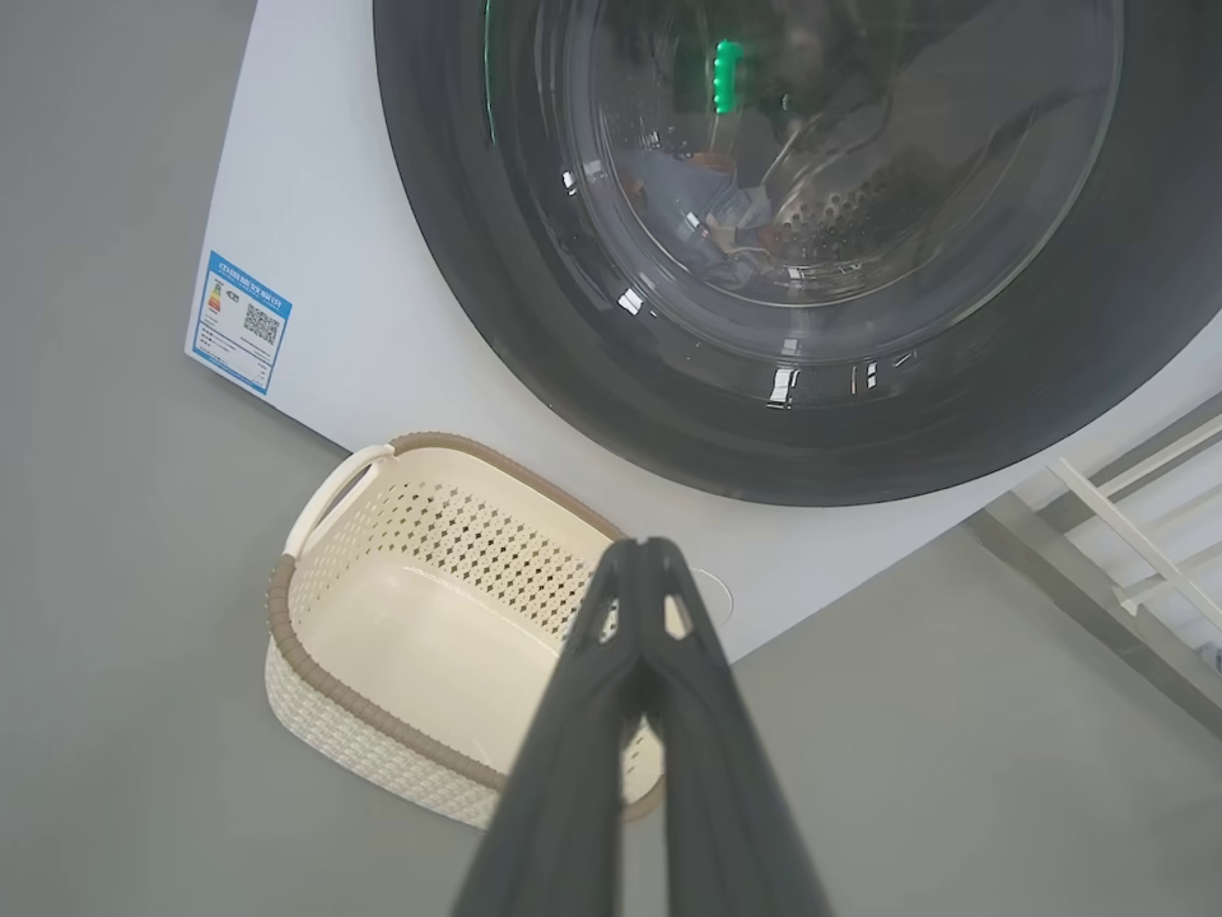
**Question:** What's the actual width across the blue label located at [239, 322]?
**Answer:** roughly 8 cm

